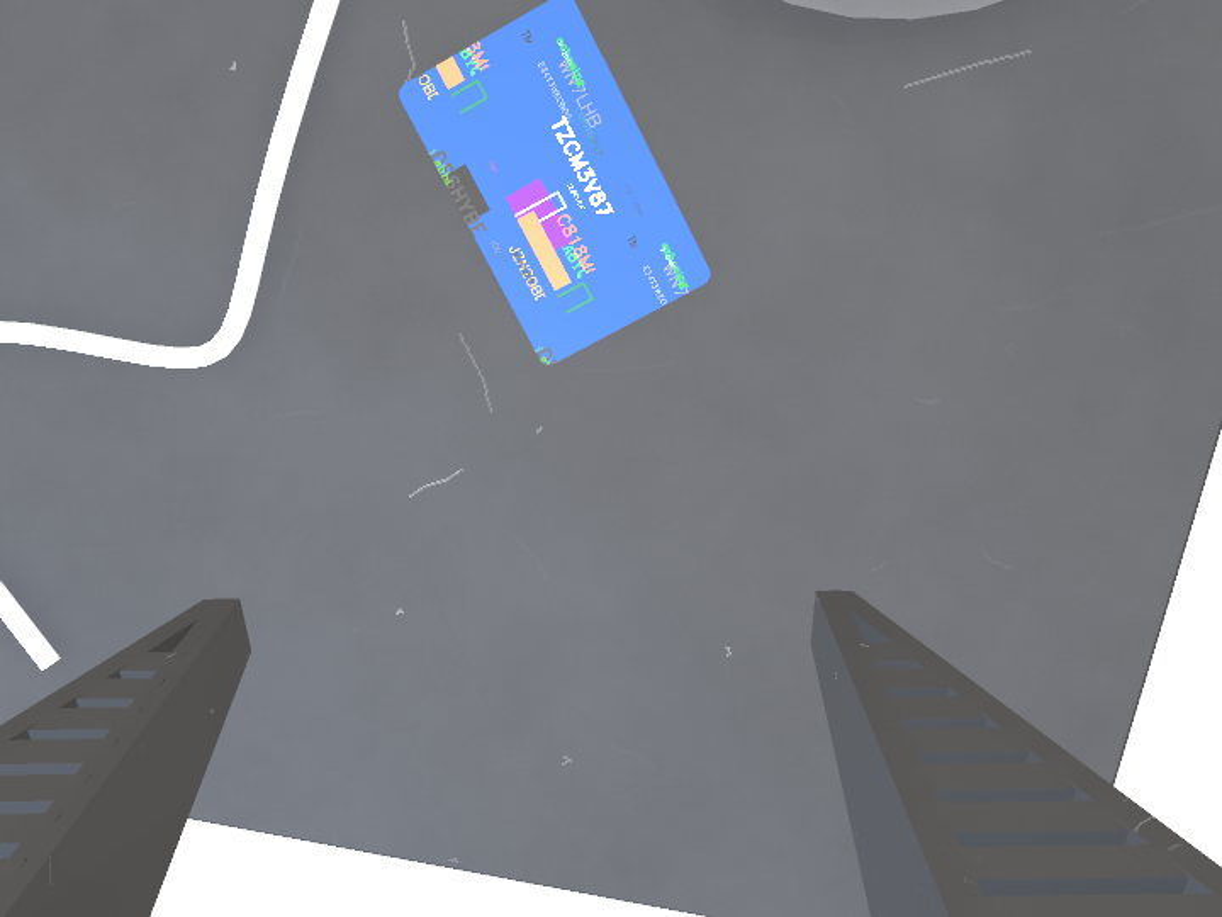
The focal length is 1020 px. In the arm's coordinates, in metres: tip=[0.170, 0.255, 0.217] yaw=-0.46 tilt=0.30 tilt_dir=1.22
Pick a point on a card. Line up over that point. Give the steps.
Card: at (555, 180)
Where the gripper would land: (595, 425)
Error right in the image ≈ -0.009 m
Error up in the image ≈ 0.068 m
Image right, in the arm's axes = (cos(yaw), sin(yaw)) = (cos(-0.46), sin(-0.46)) = (0.896, -0.444)
Image up, in the arm's axes = (-sin(yaw), cos(yaw)) = (0.444, 0.896)
Move = error right * image right + error up * image up = -0.009 * (0.896, -0.444) + 0.068 * (0.444, 0.896) = (0.022, 0.065) m
Goal = tip + move = (0.170, 0.255) + (0.022, 0.065) = (0.192, 0.320) m
Distance to move = sqrt(0.022^2 + 0.065^2) = 0.069 m
Lined up before the move (within 0.02 m)? 0.069 >= 0.02, so no
